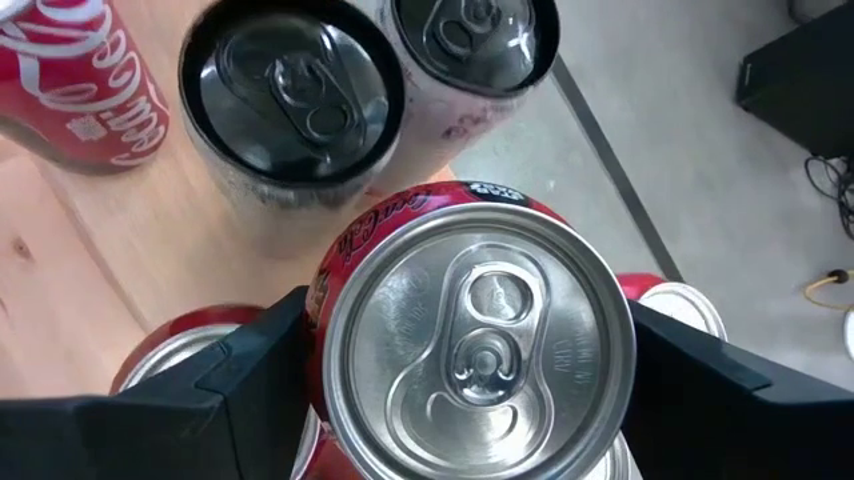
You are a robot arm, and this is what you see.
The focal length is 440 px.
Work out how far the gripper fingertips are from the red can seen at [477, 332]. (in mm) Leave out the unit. 36
